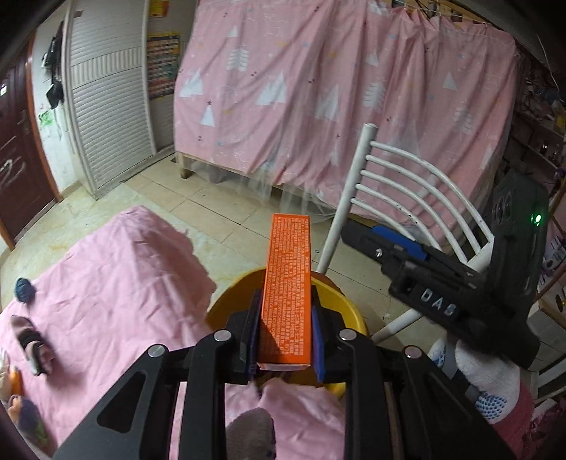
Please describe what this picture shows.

The picture shows a black gripper holding a long orange object above a yellow container in a room with pink patterned fabric and a tiled floor.

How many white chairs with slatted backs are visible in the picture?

There is one.

delta depth the yellow bin at <226, 301> vs the pink cloth at <105, 276>? Use a full sentence.

Compared with the pink cloth at <105, 276>, the yellow bin at <226, 301> is farther from the lens by 146 mm.

Which of the long orange box at <288, 283> and pixel <245, 303> is at the greater distance from the camera? Use a full sentence.

Between the long orange box at <288, 283> and pixel <245, 303>, the greater distance from the camera belongs to pixel <245, 303>.

